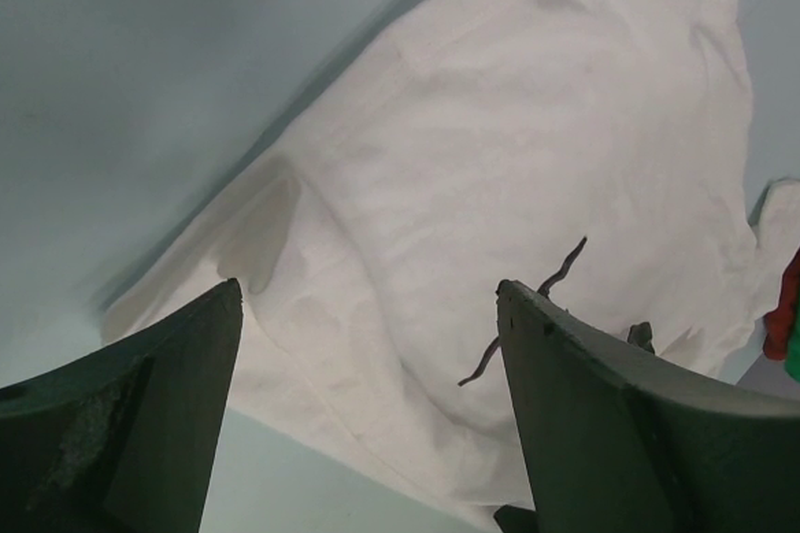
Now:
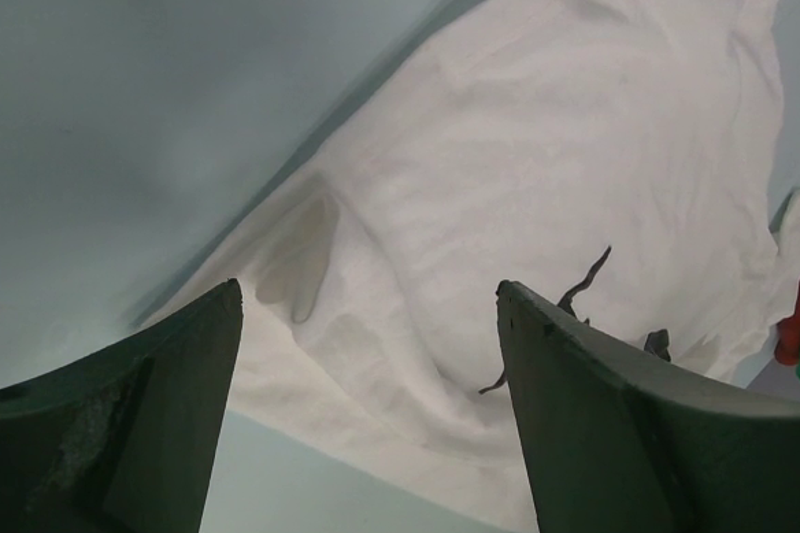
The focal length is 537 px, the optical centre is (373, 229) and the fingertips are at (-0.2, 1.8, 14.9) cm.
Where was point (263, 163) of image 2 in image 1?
[227, 146]
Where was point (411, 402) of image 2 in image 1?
[378, 390]
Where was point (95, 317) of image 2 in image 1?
[59, 304]
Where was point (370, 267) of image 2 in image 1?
[336, 252]
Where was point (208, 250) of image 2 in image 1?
[175, 233]
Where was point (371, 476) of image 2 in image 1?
[344, 466]
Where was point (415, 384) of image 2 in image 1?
[384, 372]
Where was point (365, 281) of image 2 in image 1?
[331, 265]
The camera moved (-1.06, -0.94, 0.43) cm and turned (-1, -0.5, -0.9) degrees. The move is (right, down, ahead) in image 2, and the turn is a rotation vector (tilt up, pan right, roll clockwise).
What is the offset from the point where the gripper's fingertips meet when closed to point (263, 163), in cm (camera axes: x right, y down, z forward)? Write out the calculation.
Same point in image 1: (227, 146)
Lens distortion: small
Corrected for the turn = (227, 146) rotated by (1, 0.5, 0.9) degrees = (233, 134)
Shift in x = 233 - 263 = -30 px
Pixels from centre = 233 - 373 = -140 px
Depth = (focal length · move right - pixels from centre · move ahead) / shift = (537 · (-1.06) - (-140) · 0.43) / (-30) = (-569.22 - (-60.2)) / (-30) = -509.02 / (-30) = 17.0 cm
Right of the camera = (x - centre x) · depth / focal length = (263 - 373) · 17.0 / 537 = -3.5 cm
Down from the camera = (y - centre y) · depth / focal length = (163 - 229) · 17.0 / 537 = -2.1 cm
From the fingertips = (right, down, depth) - fingertips = (-3.5, -2.1, 17.0) - (-0.2, 1.8, 14.9) = (-3.3, -3.9, 2.1) cm
Would closing now pinch that exact spot? no
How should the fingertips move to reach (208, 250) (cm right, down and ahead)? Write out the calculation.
Same point in image 1: (175, 233)
Lens distortion: small
Corrected for the turn = (175, 233) rotated by (1, 0.5, 0.9) degrees = (180, 221)
Shift in y = 221 - 250 = -29 px
Pixels from centre = 221 - 229 = -8 px
Depth = (focal length · move down - pixels from centre · move ahead) / shift = (537 · (-0.94) - (-8) · 0.43) / (-29) = (-504.78 - (-3.44)) / (-29) = -501.34 / (-29) = 17.3 cm
Right of the camera = (x - centre x) · depth / focal length = (208 - 373) · 17.3 / 537 = -5.3 cm
Down from the camera = (y - centre y) · depth / focal length = (250 - 229) · 17.3 / 537 = 0.7 cm
From the fingertips = (right, down, depth) - fingertips = (-5.3, 0.7, 17.3) - (-0.2, 1.8, 14.9) = (-5.1, -1.1, 2.4) cm
Would closing now pinch that exact spot? no
